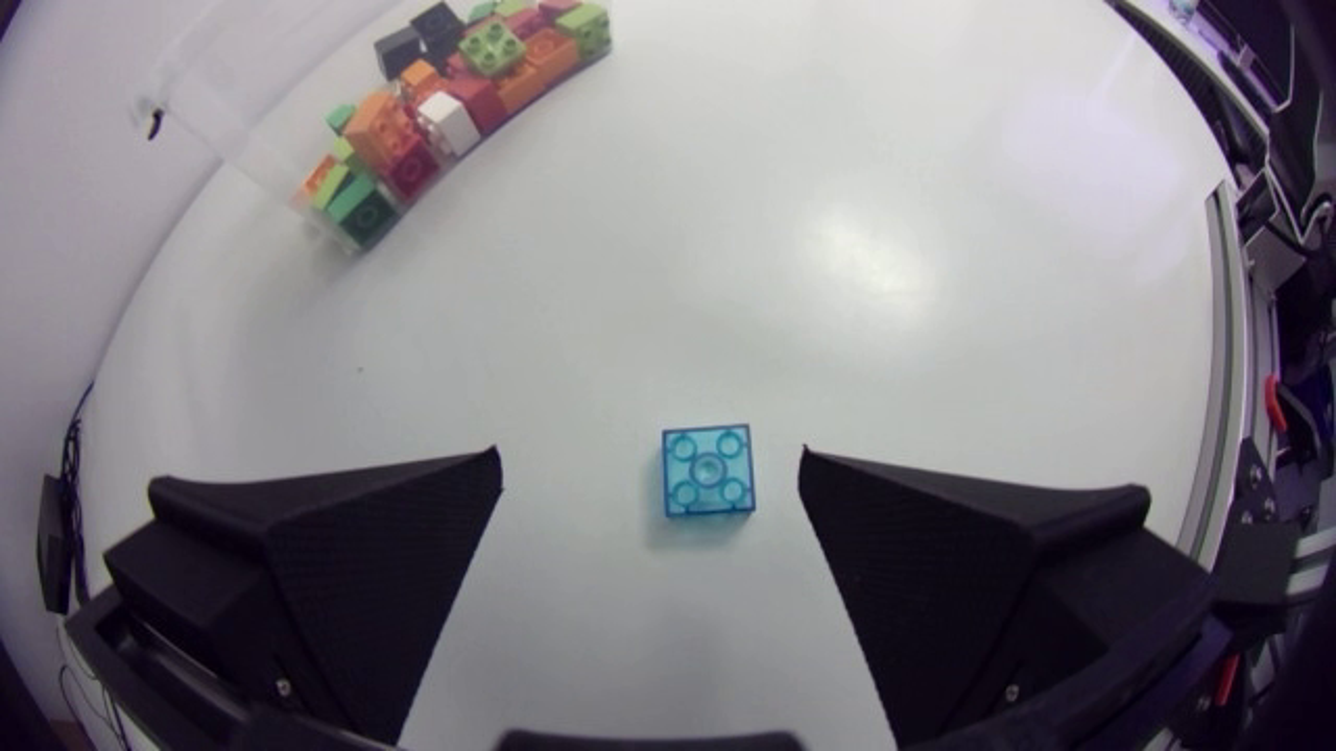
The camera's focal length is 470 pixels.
Toward the green brick at (489, 49): must the translucent blue duplo brick at (706, 451) shift left or right in the frame?
A. left
B. right
A
From the translucent blue duplo brick at (706, 451), which vertical direction in the image leads to the green brick at (489, 49)? Pick up or down.
A. down
B. up
B
Does the translucent blue duplo brick at (706, 451) come in wider than 7 centimetres?
A. Yes
B. No
B
